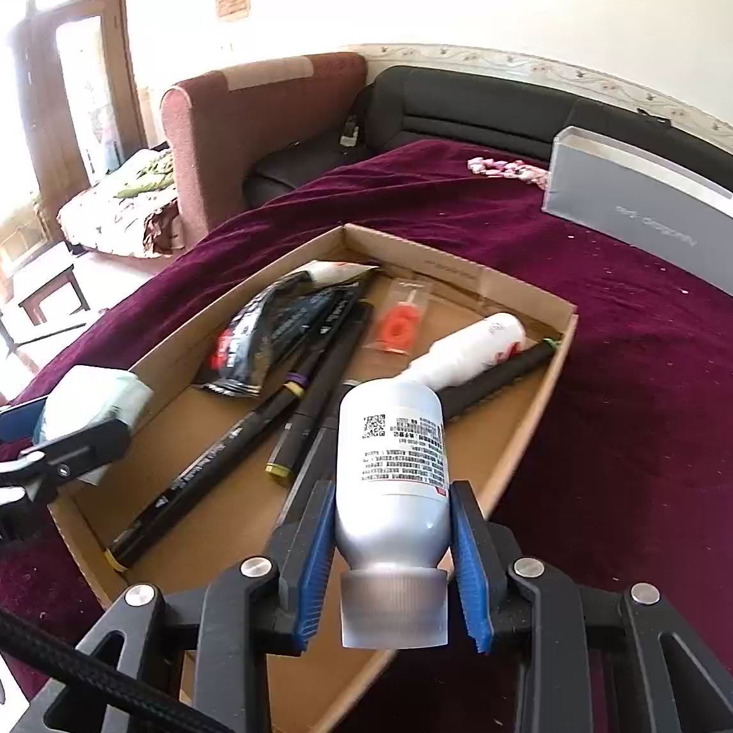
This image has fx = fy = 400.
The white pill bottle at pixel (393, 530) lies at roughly 9.5 cm from the camera.
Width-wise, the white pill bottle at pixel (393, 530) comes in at 3.0 cm.
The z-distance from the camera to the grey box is 33.9 cm.
